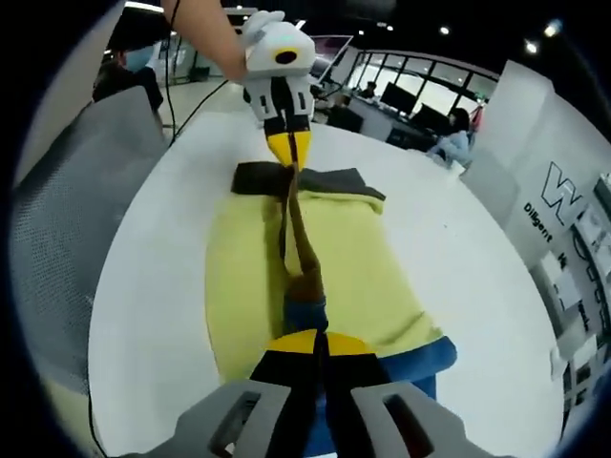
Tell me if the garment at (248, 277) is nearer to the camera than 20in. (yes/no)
Yes.
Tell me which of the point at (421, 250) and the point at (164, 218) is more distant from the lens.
The point at (421, 250).
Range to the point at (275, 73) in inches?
6.8in.
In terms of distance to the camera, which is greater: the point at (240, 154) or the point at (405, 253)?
The point at (240, 154).
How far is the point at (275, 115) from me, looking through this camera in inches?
7.8in.
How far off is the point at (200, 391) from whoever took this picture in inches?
4.1in.
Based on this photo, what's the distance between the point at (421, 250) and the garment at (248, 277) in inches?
10.3in.
